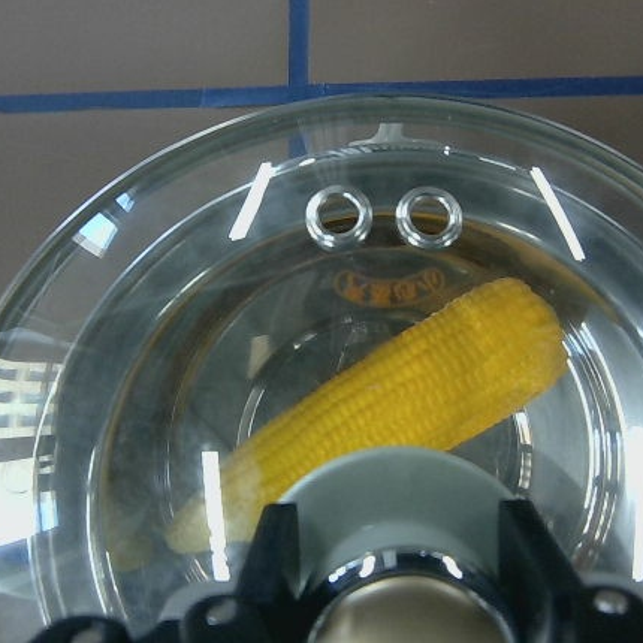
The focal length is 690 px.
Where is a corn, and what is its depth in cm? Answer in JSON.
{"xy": [465, 367], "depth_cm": 26.4}
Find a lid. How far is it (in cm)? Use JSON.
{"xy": [266, 250], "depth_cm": 23.4}
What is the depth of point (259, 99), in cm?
36.2
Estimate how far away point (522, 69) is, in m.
0.36
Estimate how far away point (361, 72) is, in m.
0.36
